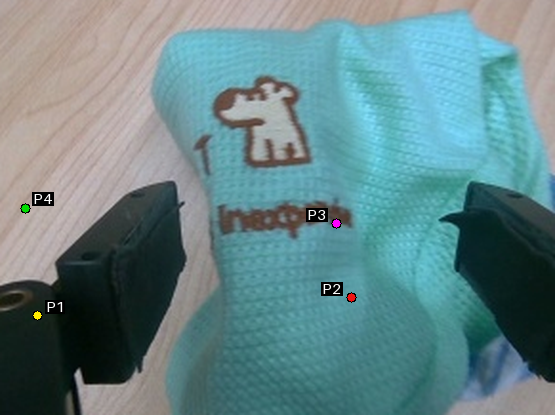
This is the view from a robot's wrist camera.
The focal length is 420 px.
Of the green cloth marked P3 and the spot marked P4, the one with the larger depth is the spot marked P4.
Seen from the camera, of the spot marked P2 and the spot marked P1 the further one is the spot marked P2.
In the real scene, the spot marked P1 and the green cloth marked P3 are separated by 6.1 cm, point to point.
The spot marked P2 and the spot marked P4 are 11.9 cm apart.
